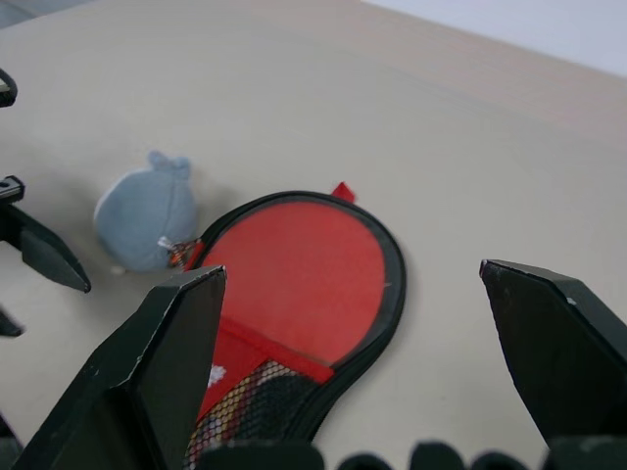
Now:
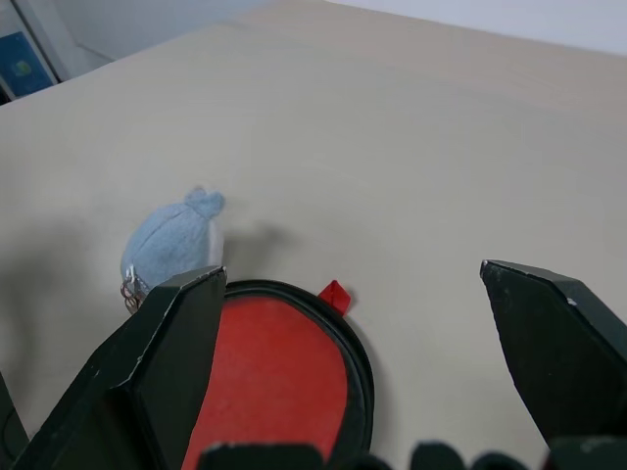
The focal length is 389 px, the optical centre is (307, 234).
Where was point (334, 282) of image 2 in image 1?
moved
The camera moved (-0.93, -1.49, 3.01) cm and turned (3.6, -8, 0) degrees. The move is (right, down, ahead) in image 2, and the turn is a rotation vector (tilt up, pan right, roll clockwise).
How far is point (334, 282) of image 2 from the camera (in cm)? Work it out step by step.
In image 1: it moved, so can't triangulate
Depth ≈ 28.4 cm
